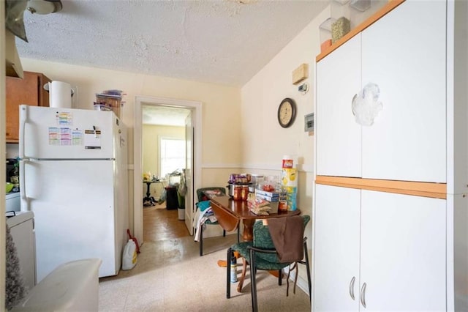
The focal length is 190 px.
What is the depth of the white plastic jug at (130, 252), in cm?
223.2
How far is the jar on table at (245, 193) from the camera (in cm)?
201.1
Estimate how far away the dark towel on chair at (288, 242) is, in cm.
137.1
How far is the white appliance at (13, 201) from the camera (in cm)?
188.0
